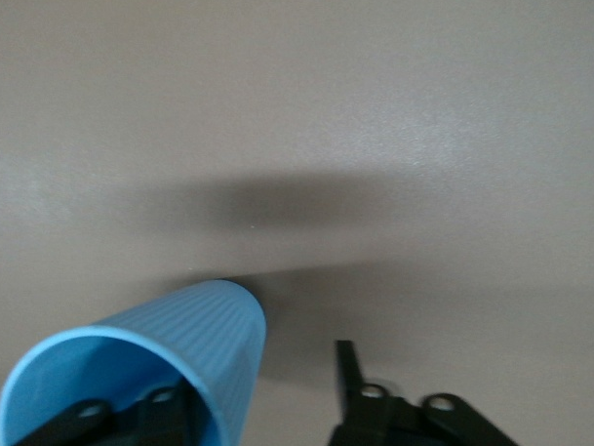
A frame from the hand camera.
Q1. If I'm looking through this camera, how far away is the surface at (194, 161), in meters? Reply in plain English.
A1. The camera is 0.217 metres from the surface at (194, 161).

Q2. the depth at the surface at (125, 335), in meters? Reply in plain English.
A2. Around 0.123 metres.

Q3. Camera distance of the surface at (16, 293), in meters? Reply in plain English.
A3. It's about 0.244 metres away.

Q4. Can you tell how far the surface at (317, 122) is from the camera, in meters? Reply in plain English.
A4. 0.204 metres from the camera.

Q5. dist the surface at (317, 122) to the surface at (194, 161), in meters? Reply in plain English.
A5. Estimated: 0.073 metres.

